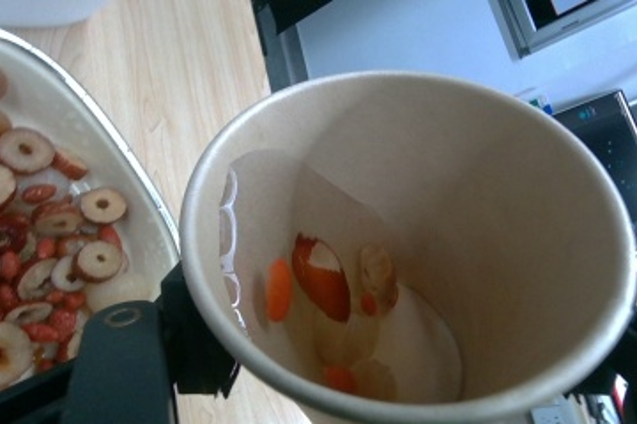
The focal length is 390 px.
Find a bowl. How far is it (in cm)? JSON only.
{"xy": [402, 163], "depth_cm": 12.2}
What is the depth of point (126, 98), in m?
0.33
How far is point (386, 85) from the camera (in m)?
0.10
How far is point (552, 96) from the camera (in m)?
1.45
